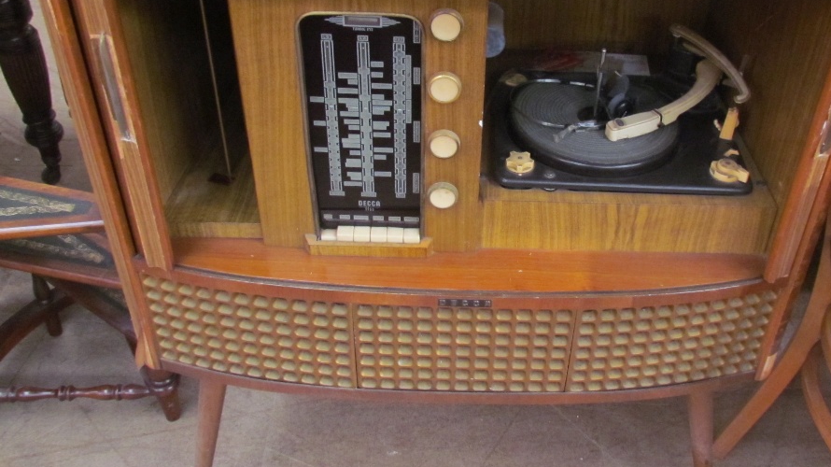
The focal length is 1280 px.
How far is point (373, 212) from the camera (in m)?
1.56
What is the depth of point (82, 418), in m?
2.03
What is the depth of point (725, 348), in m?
1.65
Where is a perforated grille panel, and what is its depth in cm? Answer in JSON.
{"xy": [455, 340], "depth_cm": 160.3}
